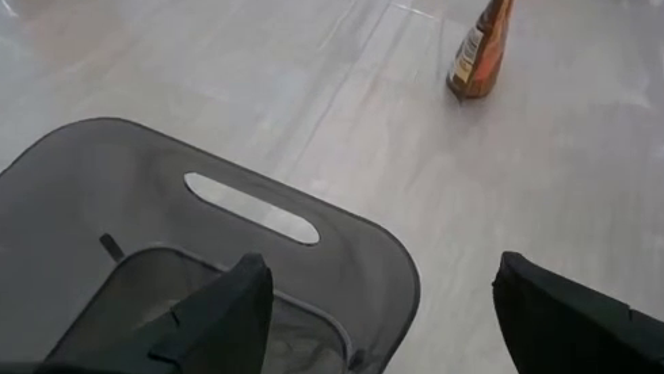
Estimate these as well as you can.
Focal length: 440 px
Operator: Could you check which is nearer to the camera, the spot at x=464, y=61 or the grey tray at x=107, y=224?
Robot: The grey tray at x=107, y=224 is closer.
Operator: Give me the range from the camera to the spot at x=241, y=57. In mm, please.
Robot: I'd say 305 mm.
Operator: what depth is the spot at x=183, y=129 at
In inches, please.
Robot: It's about 10.4 in away.
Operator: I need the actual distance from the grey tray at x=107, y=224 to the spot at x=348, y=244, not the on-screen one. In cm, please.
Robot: Just about 10.7 cm.
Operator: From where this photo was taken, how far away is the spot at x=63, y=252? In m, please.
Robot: I'd say 0.174 m.
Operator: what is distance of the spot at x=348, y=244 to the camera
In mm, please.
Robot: 158 mm from the camera.
